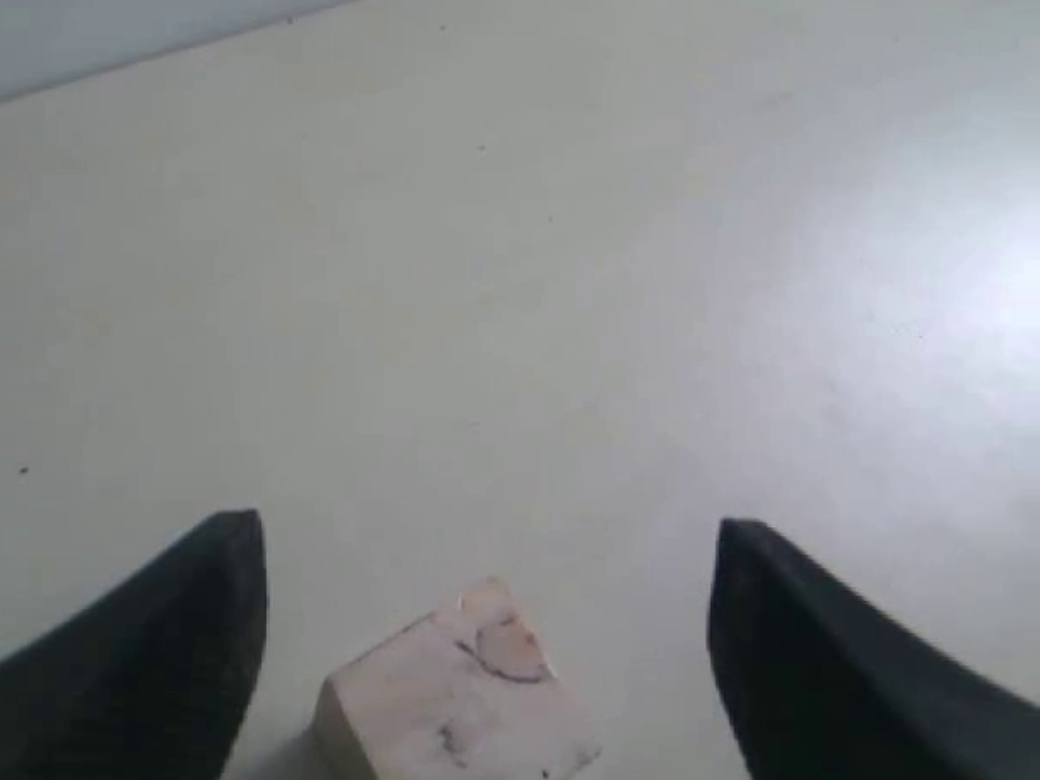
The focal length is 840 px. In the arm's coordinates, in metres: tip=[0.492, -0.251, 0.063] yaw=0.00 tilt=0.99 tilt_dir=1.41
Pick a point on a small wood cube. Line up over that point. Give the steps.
Small wood cube: at (458, 715)
Spot straight below the gripper: (442, 658)
Gap right in the picture ≈ 0.003 m
Gap up in the picture ≈ -0.010 m
Picture right, in the arm's axes = (cos(yaw), sin(yaw)) = (cos(0.00), sin(0.00)) = (1.000, 0.000)
Picture up, in the arm's axes = (-sin(yaw), cos(yaw)) = (0.000, 1.000)
Move = gap right × picture right + gap up × picture up = 0.003 × (1.000, 0.000) + (-0.010) × (0.000, 1.000) = (0.003, -0.010) m
Goal = tip + move = (0.492, -0.251) + (0.003, -0.010) = (0.495, -0.261) m
Distance to move = √(0.003² + (-0.010)²) = 0.010 m
Lined up already (within 0.02 m)? 0.010 < 0.02, so yes
